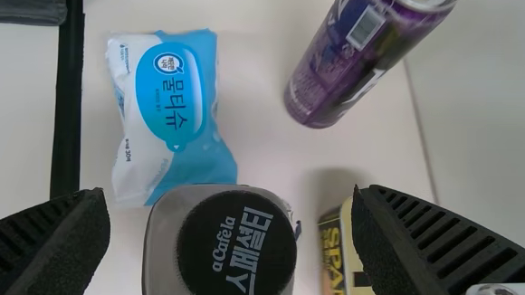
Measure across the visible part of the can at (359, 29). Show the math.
Actual size ≈ 5.3 cm
Edges: (329, 12), (404, 55)
Apparent size = sqrt((404 - 329)^2 + (55 - 12)^2) = 86 px
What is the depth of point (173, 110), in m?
0.235
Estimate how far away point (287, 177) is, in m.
0.301
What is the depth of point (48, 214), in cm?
9.4
